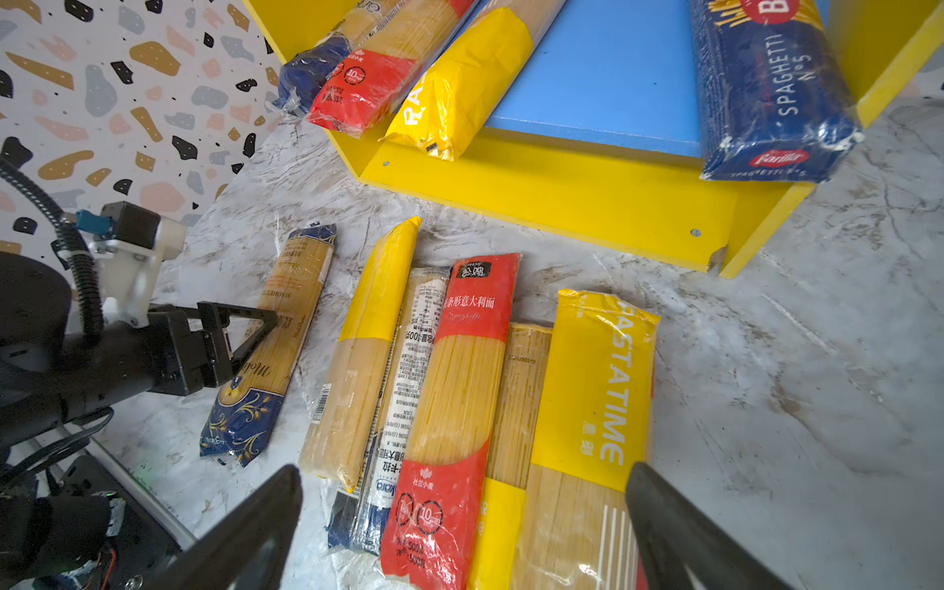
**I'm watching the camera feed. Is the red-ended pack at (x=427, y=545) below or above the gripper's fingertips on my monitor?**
below

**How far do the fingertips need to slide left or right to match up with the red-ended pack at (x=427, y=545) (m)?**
left 0.025

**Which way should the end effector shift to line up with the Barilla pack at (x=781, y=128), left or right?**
right

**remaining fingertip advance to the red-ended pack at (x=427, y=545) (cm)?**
7.8

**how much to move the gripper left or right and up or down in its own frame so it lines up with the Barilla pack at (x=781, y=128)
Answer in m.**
right 0.181, up 0.081

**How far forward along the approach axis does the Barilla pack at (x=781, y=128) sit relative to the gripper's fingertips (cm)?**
14.2

